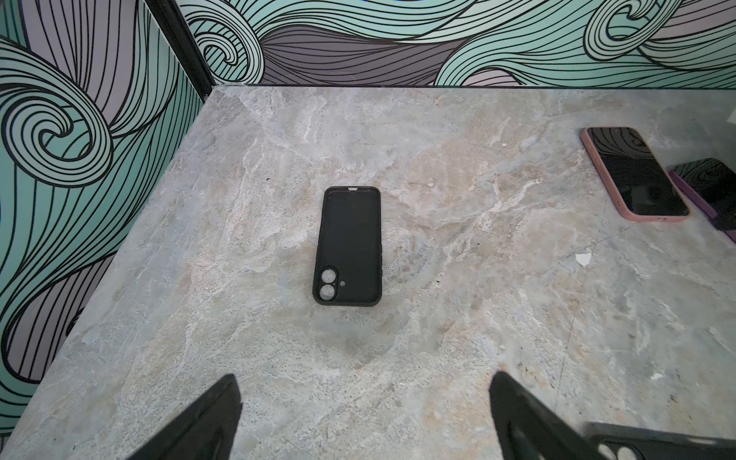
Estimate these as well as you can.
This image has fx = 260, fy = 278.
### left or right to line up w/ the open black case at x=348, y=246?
left

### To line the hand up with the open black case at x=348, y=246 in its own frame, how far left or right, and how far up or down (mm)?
left: 14 and down: 60

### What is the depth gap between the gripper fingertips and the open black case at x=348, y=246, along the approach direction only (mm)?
209

